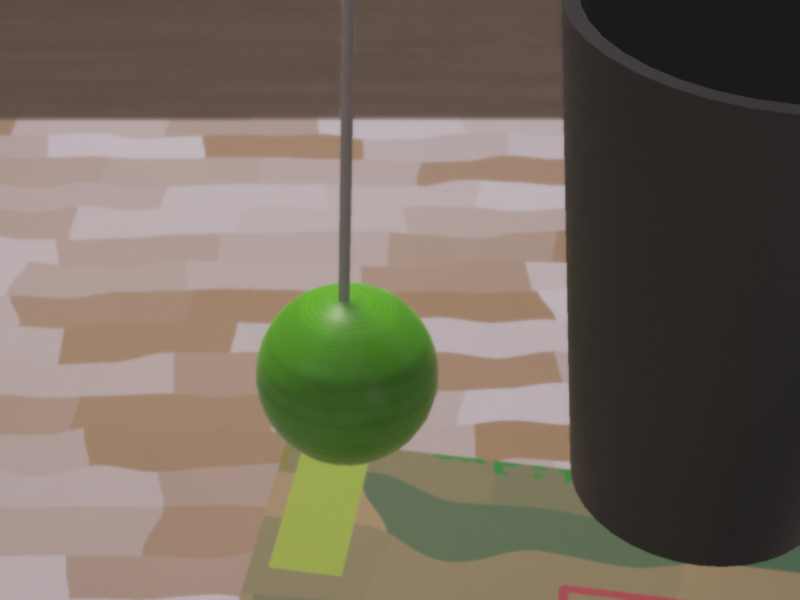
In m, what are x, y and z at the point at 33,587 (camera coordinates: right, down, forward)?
(-0.103, 0.081, 0.462)

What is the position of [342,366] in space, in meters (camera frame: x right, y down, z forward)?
(-0.012, 0.014, 0.338)

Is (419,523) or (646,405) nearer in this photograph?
(646,405)

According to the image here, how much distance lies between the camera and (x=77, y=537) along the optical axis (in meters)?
0.479

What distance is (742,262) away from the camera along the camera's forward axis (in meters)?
0.252

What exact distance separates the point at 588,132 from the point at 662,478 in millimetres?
66

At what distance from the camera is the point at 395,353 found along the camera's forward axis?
0.341 meters

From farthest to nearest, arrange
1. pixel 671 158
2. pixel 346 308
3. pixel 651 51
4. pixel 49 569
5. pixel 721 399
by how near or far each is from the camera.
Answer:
pixel 49 569 → pixel 346 308 → pixel 651 51 → pixel 721 399 → pixel 671 158

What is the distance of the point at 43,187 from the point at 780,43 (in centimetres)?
39.6

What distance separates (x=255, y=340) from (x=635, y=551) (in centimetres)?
15.4

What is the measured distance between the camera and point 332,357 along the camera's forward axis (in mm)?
338

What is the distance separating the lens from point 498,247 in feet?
2.004

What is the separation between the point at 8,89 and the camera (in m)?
2.167

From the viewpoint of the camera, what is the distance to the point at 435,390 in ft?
1.161

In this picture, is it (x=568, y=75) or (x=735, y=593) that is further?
(x=735, y=593)

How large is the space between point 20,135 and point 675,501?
0.440 metres

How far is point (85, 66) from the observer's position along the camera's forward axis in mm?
2226

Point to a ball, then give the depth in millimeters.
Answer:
(347, 374), 338 millimeters
